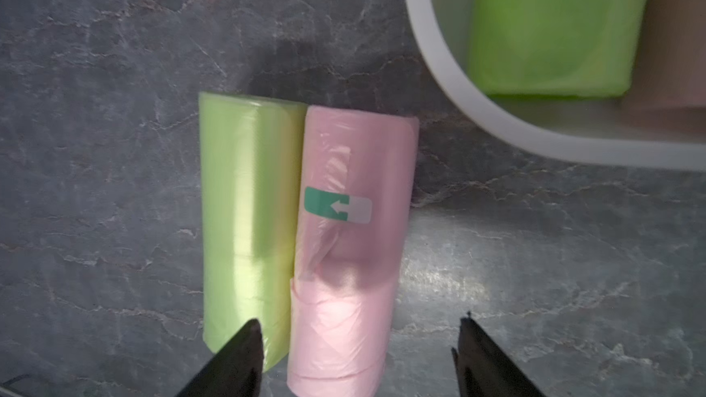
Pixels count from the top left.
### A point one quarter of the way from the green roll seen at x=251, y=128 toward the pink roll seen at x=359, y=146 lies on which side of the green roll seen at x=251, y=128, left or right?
Right.

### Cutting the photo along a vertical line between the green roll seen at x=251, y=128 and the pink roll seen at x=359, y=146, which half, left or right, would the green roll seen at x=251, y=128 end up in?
Left.

